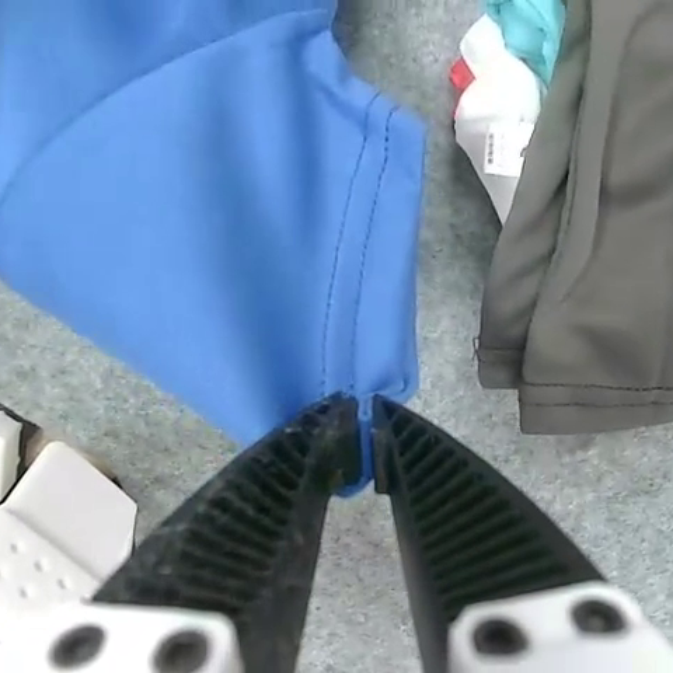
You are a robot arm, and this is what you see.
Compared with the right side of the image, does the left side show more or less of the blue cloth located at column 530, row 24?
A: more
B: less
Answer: B
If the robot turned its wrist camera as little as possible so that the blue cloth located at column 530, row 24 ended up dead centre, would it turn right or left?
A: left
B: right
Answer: B
